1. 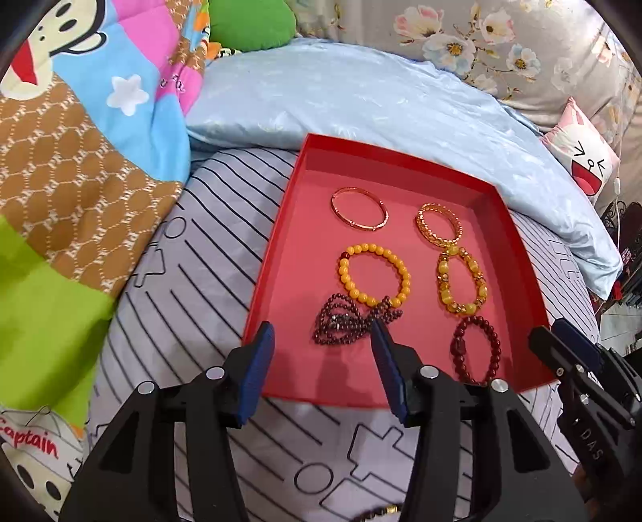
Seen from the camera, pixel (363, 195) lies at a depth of 0.261 m.
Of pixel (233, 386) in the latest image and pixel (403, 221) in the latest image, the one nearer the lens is pixel (233, 386) in the latest image.
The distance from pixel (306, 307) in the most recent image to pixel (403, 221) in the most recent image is 0.140 m.
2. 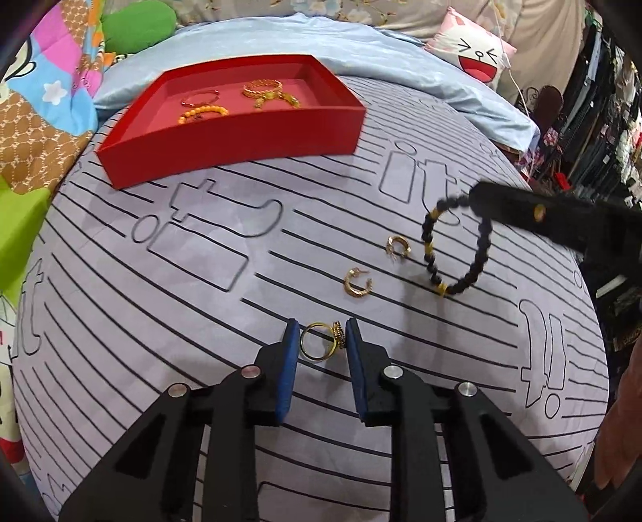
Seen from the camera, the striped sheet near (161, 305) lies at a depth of 0.129 m.
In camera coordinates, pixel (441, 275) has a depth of 0.165 m.
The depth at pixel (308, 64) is 0.300 m.
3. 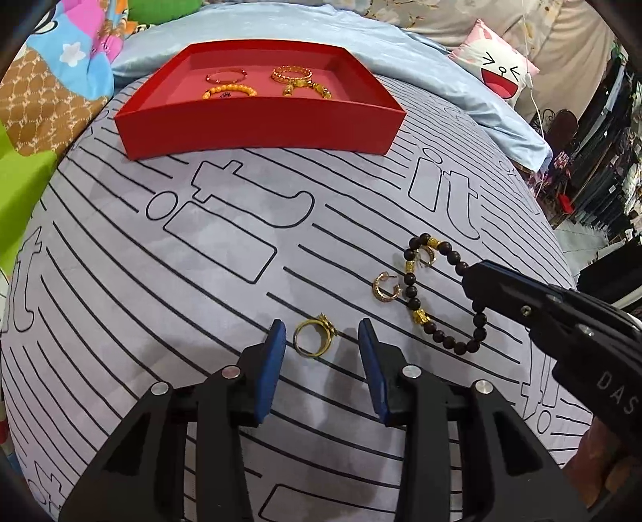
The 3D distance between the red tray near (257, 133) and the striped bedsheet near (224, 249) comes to 0.099 m.
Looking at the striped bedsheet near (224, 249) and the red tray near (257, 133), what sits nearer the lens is the striped bedsheet.
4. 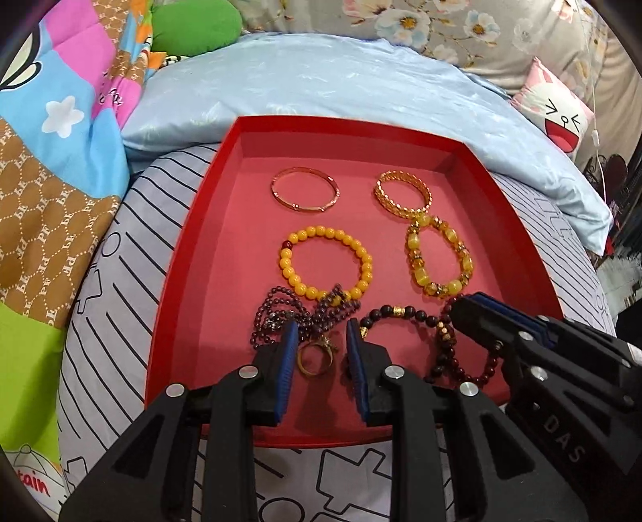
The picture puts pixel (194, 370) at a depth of 0.117 m.
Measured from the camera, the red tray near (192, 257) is 0.129 m away.
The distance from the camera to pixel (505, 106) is 0.568 m.
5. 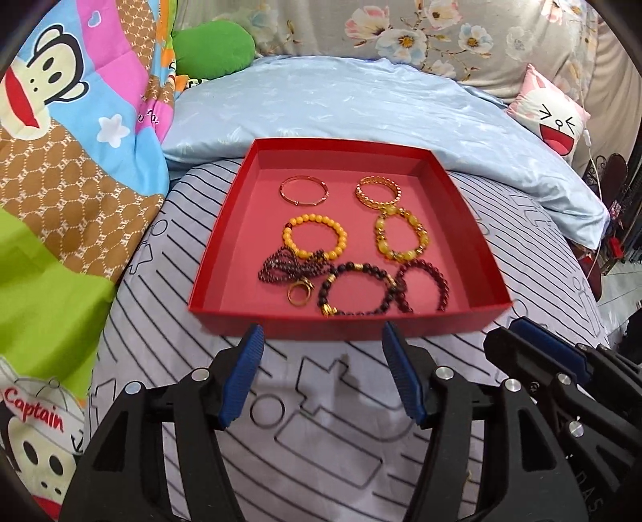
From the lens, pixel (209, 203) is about 0.281 m away.
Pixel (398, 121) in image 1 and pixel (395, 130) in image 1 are 0.044 m apart.
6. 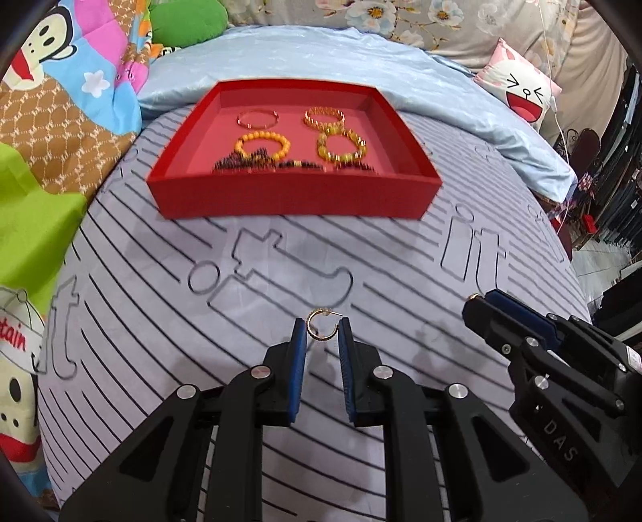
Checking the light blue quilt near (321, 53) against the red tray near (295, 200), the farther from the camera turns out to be the light blue quilt.
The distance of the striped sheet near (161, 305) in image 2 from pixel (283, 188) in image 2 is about 0.125 m.
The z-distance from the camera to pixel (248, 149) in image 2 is 0.188 m.
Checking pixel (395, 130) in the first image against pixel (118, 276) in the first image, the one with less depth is pixel (118, 276) in the first image.
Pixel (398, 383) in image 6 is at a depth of 0.072 m.
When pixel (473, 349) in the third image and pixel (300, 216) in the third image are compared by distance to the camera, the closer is pixel (473, 349) in the third image.
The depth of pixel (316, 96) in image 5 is 0.440 m.
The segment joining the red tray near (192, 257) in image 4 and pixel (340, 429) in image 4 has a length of 0.127 m.
